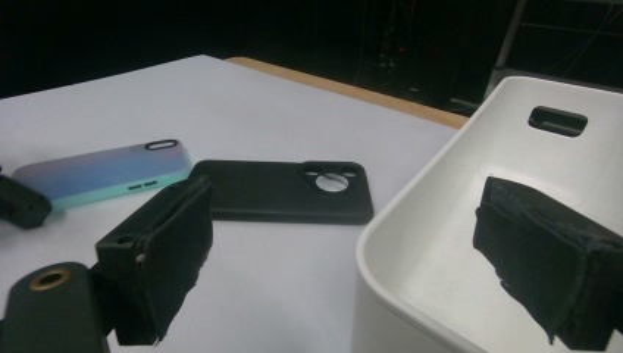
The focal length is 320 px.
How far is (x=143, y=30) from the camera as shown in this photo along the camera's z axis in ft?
3.618

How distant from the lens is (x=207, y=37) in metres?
1.353

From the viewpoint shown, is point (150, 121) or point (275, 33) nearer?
point (150, 121)

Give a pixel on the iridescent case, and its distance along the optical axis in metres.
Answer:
(103,172), 0.292 metres

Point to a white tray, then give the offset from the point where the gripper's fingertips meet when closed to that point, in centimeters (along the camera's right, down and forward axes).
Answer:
(456, 219), offset (10.8, 2.9, 14.4)

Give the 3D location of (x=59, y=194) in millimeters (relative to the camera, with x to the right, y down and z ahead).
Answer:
(-210, 16, 265)

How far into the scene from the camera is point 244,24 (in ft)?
4.912

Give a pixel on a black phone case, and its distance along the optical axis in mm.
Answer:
(282,191), 273 mm

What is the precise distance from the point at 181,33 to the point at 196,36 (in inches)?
2.86

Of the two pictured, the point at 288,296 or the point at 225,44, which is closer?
the point at 288,296

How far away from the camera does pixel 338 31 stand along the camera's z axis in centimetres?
147.6

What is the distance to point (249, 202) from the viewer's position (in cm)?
26.2

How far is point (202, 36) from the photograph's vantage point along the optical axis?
132.7cm

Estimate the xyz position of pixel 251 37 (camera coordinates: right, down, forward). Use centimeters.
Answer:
(-28.7, -67.5, 155.5)

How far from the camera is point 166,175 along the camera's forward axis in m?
0.292

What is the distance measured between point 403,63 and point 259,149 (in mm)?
1862

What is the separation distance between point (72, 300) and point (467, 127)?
201mm

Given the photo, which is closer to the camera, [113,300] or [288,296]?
[113,300]

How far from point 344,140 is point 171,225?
31.2 centimetres

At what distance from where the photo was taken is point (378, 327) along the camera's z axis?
105mm
